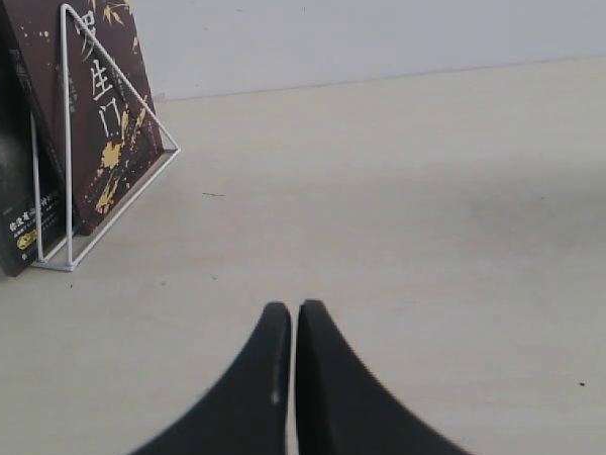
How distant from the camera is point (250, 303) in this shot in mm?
355

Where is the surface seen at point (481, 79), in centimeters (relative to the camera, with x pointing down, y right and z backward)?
(-18.4, 22.1, -61.6)

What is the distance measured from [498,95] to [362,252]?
12.38 inches

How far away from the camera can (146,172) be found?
1.672 feet

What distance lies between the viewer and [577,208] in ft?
1.320

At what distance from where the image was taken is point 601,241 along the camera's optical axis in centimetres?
37.3

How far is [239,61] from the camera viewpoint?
637 mm

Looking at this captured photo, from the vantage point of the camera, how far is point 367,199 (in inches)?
17.25

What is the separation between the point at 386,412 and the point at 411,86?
1.957 ft

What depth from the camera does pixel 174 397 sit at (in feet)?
0.985

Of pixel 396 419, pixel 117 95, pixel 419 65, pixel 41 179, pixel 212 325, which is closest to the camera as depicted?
pixel 396 419

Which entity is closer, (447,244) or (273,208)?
(447,244)

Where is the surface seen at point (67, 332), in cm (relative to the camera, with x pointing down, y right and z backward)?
(7.2, -16.3, -35.0)

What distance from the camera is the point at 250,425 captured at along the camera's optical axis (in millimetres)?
70

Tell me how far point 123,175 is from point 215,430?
1.442 feet

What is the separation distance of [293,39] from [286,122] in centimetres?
12.1

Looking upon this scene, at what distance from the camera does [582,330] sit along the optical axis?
310 mm

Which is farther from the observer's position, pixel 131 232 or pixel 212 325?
pixel 131 232

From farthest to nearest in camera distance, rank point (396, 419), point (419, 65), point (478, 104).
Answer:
point (419, 65) > point (478, 104) > point (396, 419)

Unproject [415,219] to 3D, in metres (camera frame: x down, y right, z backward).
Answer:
(-0.006, 0.092, -0.410)

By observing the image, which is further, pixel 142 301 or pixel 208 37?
pixel 208 37

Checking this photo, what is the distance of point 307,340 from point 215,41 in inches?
23.48

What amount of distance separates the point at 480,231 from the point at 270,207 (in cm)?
17.6
